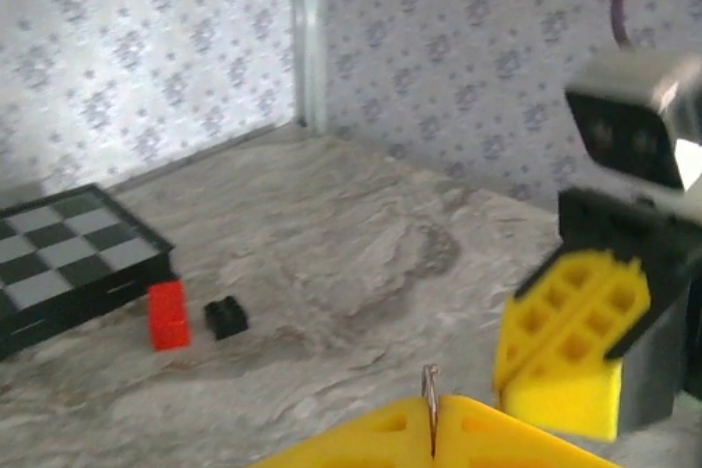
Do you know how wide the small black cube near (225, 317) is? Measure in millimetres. Around 35 millimetres across.
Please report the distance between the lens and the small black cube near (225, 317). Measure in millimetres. Roughly 500 millimetres.
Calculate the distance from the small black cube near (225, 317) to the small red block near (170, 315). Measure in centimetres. Roughly 4.6 centimetres.
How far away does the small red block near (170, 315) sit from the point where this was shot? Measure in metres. Roughly 0.481 metres.
